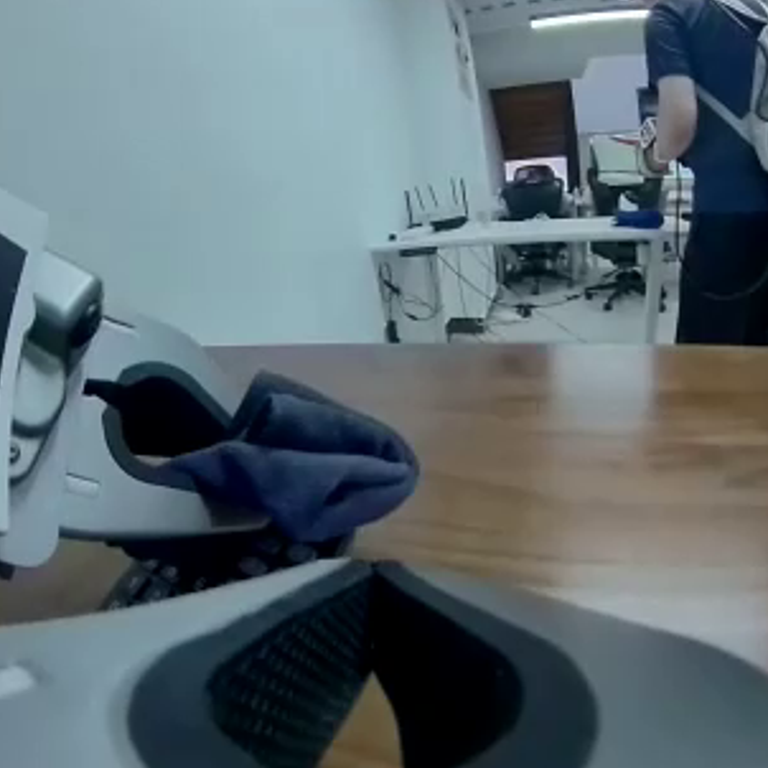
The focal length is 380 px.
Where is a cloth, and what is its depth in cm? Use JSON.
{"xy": [308, 461], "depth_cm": 13.5}
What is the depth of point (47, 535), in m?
0.10
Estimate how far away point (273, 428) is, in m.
0.14
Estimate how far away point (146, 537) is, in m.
0.12
